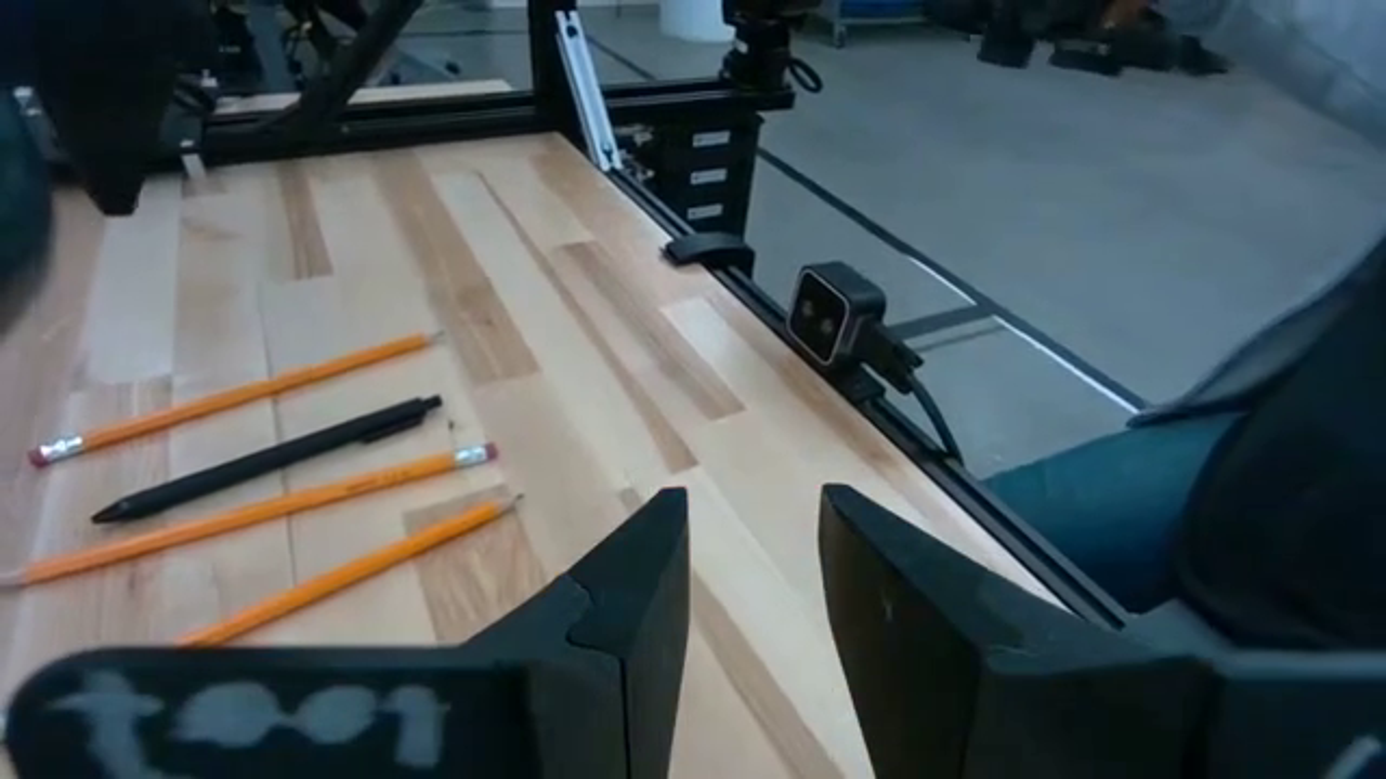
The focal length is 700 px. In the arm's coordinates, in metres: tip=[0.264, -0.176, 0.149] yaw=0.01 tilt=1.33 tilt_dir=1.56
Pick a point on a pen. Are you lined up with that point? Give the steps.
Pen: at (271, 459)
Going straight down, the gripper lands: below the image
Gap right in the image ≈ -0.191 m
Gap up in the image ≈ 0.163 m
Image right, in the arm's axes = (cos(yaw), sin(yaw)) = (cos(0.01), sin(0.01)) = (1.000, 0.010)
Image up, in the arm's axes = (-sin(yaw), cos(yaw)) = (-0.010, 1.000)
Move = gap right × image right + gap up × image up = -0.191 × (1.000, 0.010) + 0.163 × (-0.010, 1.000) = (-0.193, 0.161) m
Target = tip + move = (0.264, -0.176) + (-0.193, 0.161) = (0.071, -0.015) m
Distance to move = √((-0.193)² + 0.161²) = 0.251 m
Lined up (within 0.02 m)? 0.251 ≥ 0.02, so no
